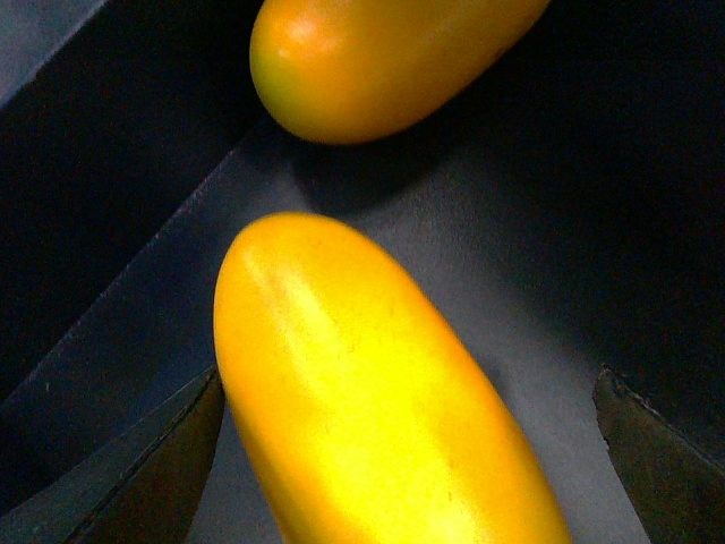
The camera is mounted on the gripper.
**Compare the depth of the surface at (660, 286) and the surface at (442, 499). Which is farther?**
It's the surface at (660, 286).

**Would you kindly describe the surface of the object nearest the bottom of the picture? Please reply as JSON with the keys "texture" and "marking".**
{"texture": "smooth", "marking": "a lighter streak near its upper end, with a few faint small specks"}

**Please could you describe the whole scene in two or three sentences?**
Two rounded, yellow-orange objects resembling mangoes rest on a dark surface, with one at the top edge and a brighter one running off the bottom edge. A dark raised side runs diagonally across the upper left, as if they were inside a box or tray. Dark gripper fingers can be seen at the lower left and lower right.

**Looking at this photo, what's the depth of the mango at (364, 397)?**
Around 0.080 metres.

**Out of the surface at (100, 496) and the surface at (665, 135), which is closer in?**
The surface at (100, 496) is the nearer one.

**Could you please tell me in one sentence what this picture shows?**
It is a close-up of two smooth, elongated yellow-orange objects that look like mangoes, lying on a dark surface.

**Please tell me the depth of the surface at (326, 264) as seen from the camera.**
About 0.093 metres.

